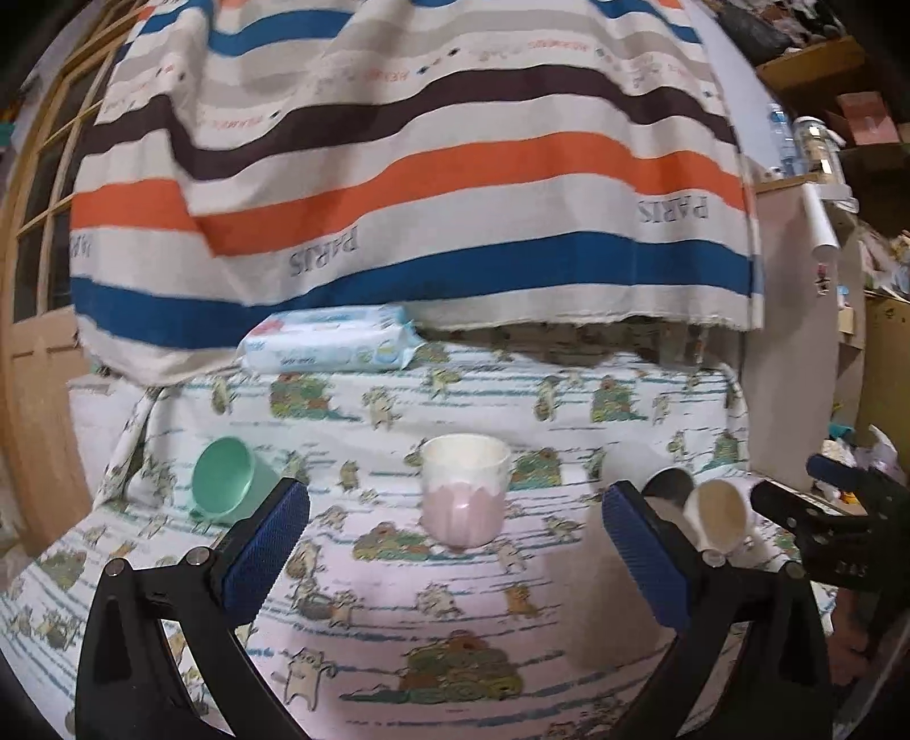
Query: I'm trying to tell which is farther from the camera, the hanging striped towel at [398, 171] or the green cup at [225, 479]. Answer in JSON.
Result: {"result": "hanging striped towel"}
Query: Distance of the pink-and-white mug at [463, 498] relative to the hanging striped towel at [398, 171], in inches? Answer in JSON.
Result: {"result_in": 15.3}
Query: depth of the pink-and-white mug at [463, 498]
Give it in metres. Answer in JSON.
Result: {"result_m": 0.282}
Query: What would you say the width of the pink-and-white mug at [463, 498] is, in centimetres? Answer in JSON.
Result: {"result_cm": 7.6}
